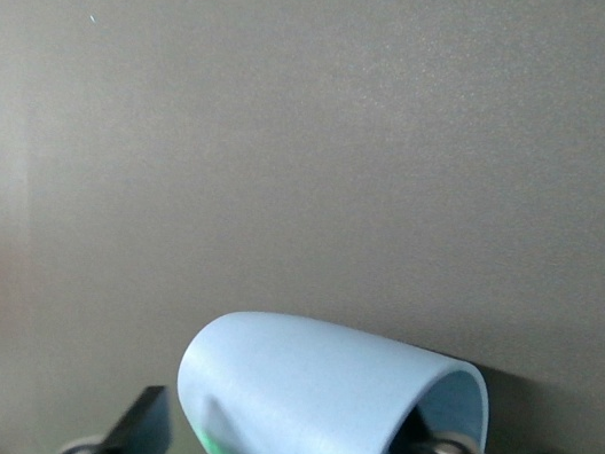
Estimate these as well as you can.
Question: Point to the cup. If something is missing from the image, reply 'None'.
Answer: (315, 413)

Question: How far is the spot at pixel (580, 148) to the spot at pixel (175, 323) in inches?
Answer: approximately 9.2 in

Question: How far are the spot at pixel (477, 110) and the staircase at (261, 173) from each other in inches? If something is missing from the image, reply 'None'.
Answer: None

